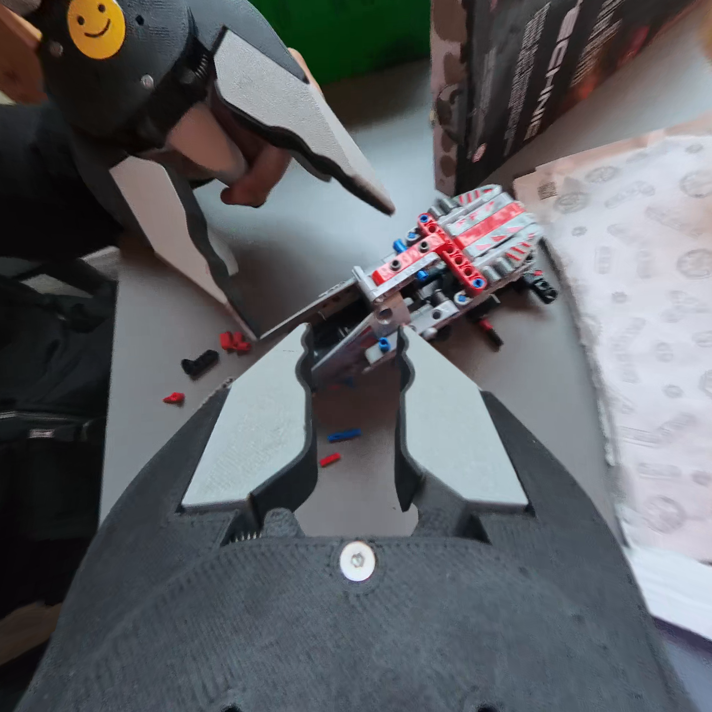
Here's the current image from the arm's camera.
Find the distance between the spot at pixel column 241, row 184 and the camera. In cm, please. It's 19.7 cm away.
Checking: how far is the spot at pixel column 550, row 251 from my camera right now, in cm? Roughly 21.1 cm.
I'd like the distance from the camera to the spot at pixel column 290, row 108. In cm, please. The depth is 13.3 cm.
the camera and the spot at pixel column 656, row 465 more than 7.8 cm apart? yes
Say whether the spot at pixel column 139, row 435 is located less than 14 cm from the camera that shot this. no
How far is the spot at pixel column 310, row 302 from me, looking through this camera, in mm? 254 mm from the camera.
